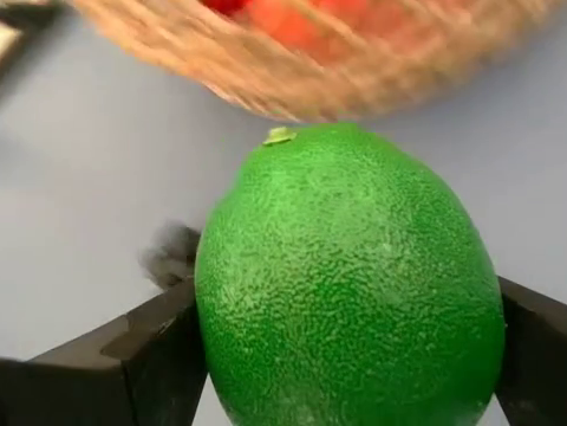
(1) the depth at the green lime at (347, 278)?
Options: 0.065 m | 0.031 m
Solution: 0.065 m
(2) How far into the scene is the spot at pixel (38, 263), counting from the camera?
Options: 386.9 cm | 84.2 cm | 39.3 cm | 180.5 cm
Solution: 39.3 cm
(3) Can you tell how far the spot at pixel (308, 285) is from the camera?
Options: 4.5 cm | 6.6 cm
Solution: 6.6 cm
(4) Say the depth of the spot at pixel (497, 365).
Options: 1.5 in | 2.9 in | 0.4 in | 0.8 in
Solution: 2.9 in
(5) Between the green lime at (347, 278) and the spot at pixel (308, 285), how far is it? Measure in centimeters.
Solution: 0.7 cm
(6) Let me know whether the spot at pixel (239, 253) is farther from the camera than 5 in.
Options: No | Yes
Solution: No
